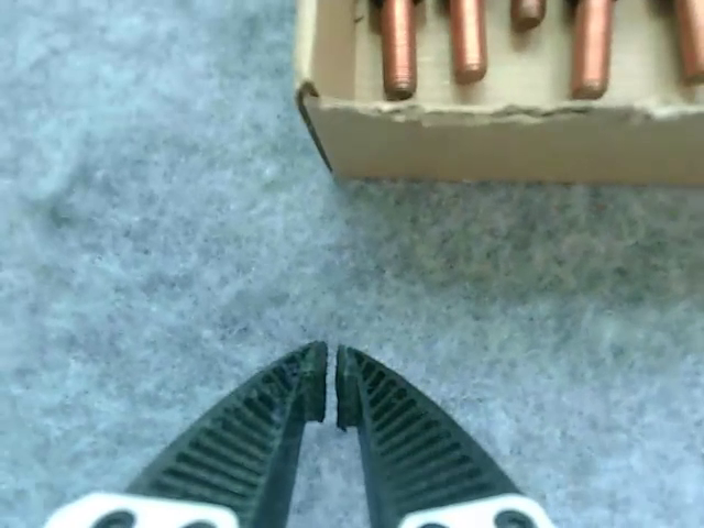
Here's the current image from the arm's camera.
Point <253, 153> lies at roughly 148 mm from the camera.
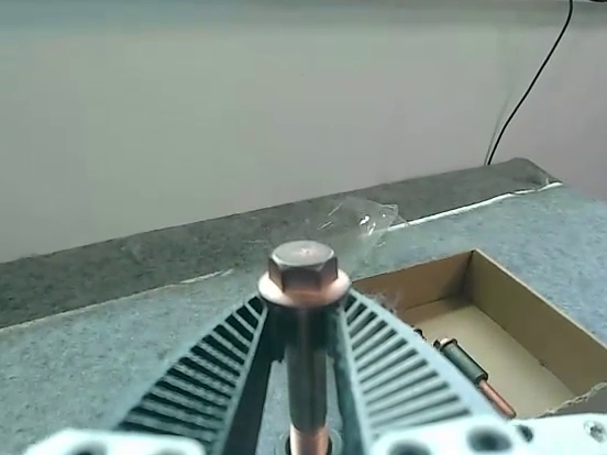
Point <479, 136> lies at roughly 715 mm from the camera.
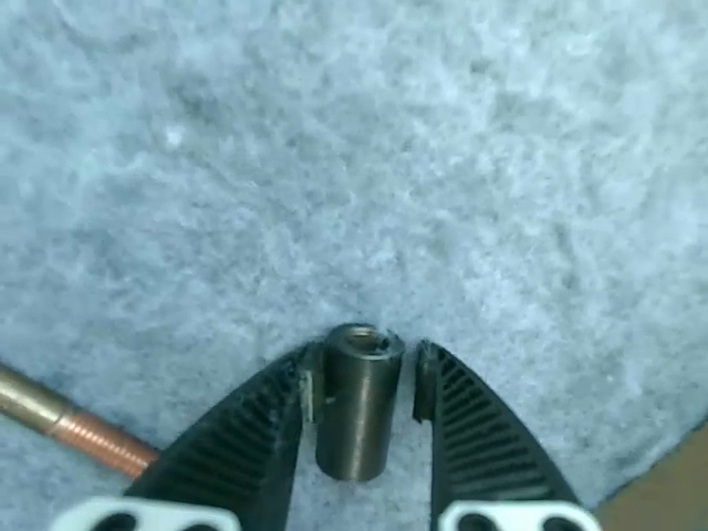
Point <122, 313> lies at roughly 120 mm from the camera.
